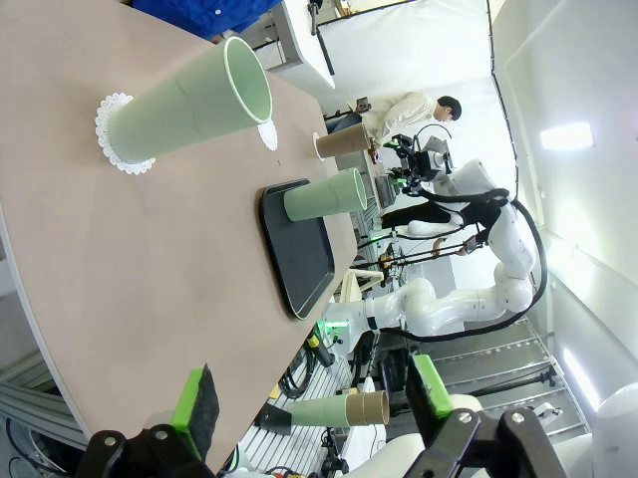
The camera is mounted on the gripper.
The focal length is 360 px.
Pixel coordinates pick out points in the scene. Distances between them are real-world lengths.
The segment joining pixel (x=84, y=228) and pixel (x=538, y=352) has a length of 419 cm.
From where the picture was taken, pixel (x=538, y=352) is about 330 cm away.
Straight-line distance, pixel (x=63, y=33) to pixel (x=191, y=69): 17 cm.
The photo places pixel (x=569, y=284) at a depth of 312 cm.
Along the camera's viewing axis, pixel (x=573, y=203) is 292 cm out.
Measured from the camera, the farther of pixel (x=191, y=69) and pixel (x=174, y=19) is pixel (x=174, y=19).
